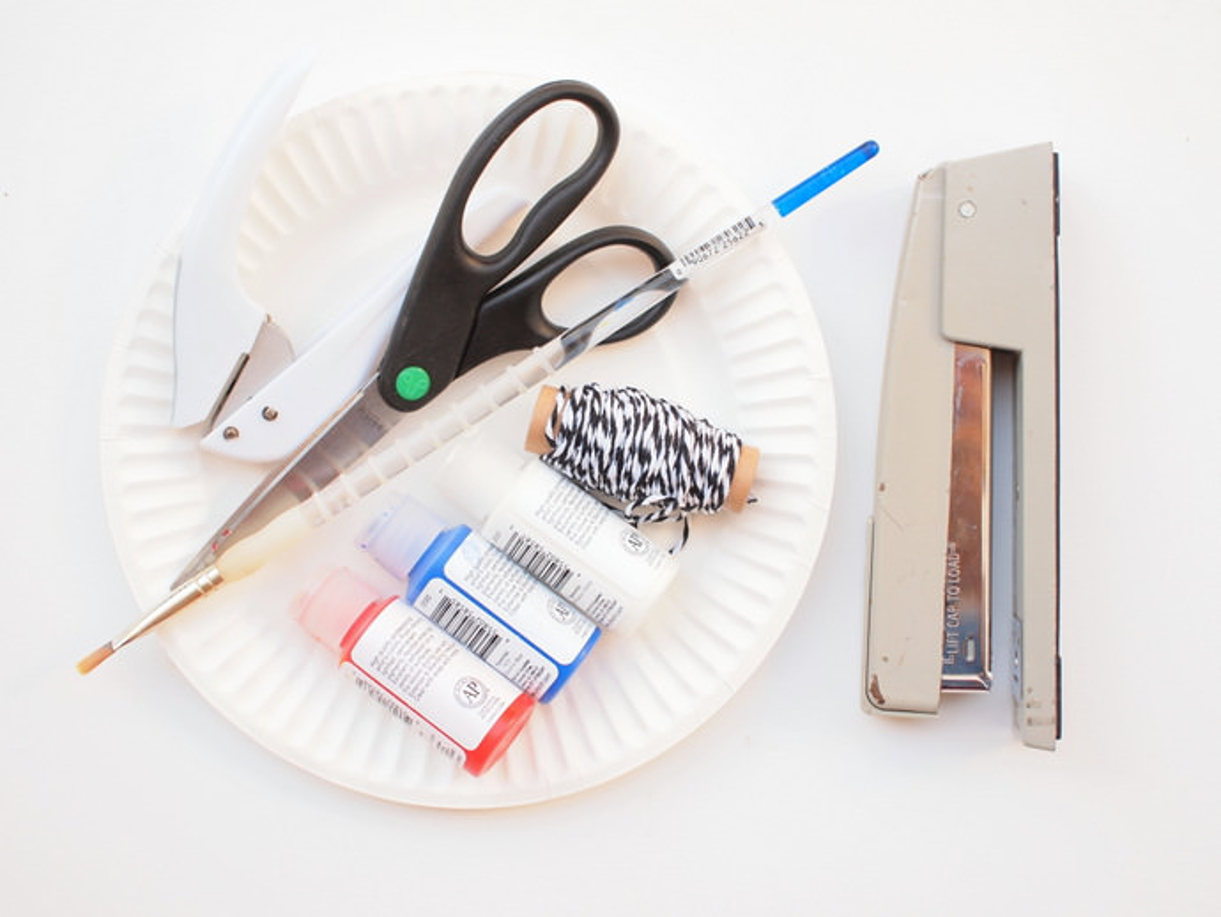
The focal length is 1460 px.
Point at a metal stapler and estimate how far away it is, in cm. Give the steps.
Position in the image: (949, 441)
Endpoints: (933, 712), (991, 154)
Span in pixels = √((991 − 933)² + (712 − 154)²) = 561 px
Physical span ≈ 17.8 cm
Distance = focal length × physical span / span in pixels = 1460 × 17.8 / 561 = 46.3 cm
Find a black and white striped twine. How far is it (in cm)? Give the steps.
Position in the image: (641, 452)
Endpoints: (547, 418), (729, 485)
Span in pixels = √((729 − 547)² + (485 − 418)²) = 194 px
Physical span ≈ 6.0 cm
Distance = focal length × physical span / span in pixels = 1460 × 6.0 / 194 = 45.2 cm
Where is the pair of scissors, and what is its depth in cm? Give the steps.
Position in the image: (455, 310)
Endpoints: (179, 583), (618, 123)
Span in pixels = √((618 − 179)² + (583 − 123)²) = 636 px
Physical span ≈ 19.6 cm
Distance = focal length × physical span / span in pixels = 1460 × 19.6 / 636 = 45.0 cm
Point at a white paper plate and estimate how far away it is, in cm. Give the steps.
Position in the image: (685, 358)
Endpoints: (107, 501), (829, 400)
Span in pixels = √((829 − 107)² + (501 − 400)²) = 729 px
Physical span ≈ 23.2 cm
Distance = focal length × physical span / span in pixels = 1460 × 23.2 / 729 = 46.5 cm
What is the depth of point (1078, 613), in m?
0.485
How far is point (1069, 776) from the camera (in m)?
0.485
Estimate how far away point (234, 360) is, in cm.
45.0
